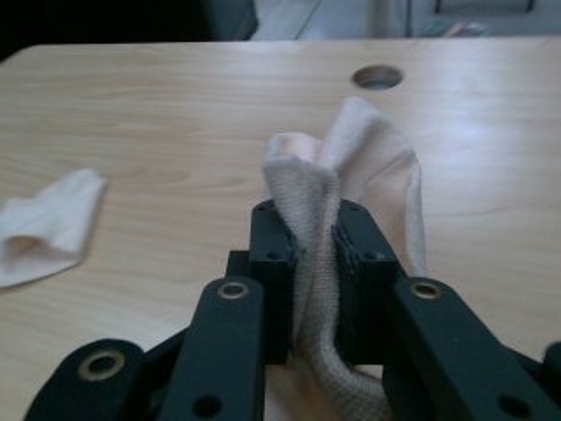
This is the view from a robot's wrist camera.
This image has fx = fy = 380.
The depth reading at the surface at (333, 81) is 15.2 inches.
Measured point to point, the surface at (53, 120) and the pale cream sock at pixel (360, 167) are 15.8 inches apart.
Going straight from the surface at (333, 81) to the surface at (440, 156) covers 5.9 inches.
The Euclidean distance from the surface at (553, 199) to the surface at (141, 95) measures 15.7 inches.
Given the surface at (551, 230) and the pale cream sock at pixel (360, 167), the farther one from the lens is the surface at (551, 230).
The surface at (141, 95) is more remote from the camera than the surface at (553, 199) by 7.1 inches.
